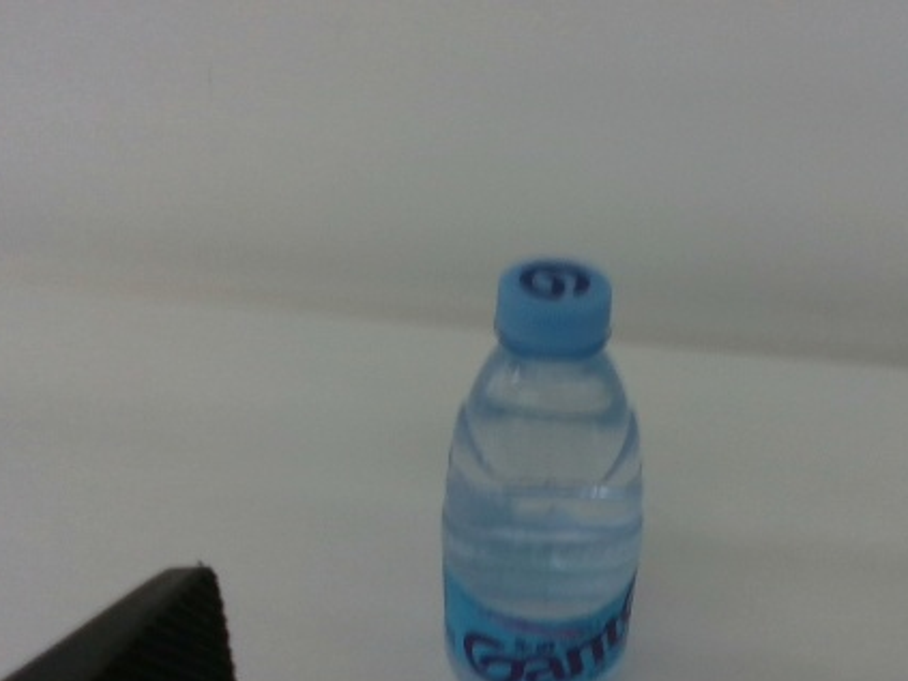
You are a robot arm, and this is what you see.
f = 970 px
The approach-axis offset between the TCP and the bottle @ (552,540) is 0.15 m.
